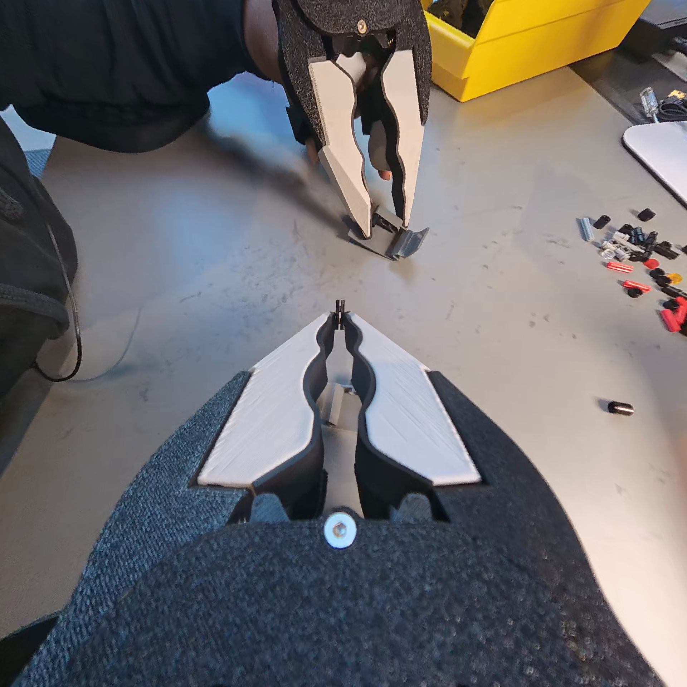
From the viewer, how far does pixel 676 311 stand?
0.200 meters

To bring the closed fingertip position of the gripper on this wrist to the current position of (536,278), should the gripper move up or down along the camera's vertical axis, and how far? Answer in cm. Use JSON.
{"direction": "up", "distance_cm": 3.4}

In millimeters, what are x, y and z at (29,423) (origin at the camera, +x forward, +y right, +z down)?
(166, -181, 46)

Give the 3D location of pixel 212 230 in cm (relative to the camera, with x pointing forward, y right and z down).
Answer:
(23.3, -10.6, -9.1)

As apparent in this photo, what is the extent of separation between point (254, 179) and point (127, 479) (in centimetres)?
24.8

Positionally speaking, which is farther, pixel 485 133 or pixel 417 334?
pixel 485 133

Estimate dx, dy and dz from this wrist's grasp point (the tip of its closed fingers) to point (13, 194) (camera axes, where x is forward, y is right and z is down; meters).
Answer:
(0.024, -0.202, -0.077)

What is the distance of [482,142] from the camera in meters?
0.286

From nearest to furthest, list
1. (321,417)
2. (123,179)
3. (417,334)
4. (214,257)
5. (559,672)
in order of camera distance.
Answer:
(559,672), (321,417), (417,334), (214,257), (123,179)

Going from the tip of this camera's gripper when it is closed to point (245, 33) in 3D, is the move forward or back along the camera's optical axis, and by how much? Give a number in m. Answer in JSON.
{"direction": "forward", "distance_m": 0.057}

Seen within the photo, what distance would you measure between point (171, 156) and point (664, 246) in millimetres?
426

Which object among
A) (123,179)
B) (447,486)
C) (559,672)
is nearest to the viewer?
(559,672)

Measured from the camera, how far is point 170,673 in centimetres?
3.7

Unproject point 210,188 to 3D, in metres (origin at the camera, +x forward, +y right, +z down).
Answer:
(0.254, -0.118, -0.136)

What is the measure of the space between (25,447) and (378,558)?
21.6 cm

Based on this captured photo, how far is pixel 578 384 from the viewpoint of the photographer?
0.179 metres

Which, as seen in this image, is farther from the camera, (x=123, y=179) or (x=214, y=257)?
(x=123, y=179)

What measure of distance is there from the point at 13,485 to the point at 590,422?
32.1cm

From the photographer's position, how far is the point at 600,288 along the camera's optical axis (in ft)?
0.692

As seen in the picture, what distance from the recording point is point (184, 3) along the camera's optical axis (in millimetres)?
208

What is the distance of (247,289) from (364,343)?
5.18 inches

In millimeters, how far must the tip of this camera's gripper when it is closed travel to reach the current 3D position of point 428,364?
69

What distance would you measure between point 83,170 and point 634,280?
468mm

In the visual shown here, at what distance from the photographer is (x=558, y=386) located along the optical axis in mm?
179

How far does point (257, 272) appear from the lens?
215 millimetres

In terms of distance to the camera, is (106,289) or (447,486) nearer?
(447,486)

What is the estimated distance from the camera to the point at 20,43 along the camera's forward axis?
213 mm
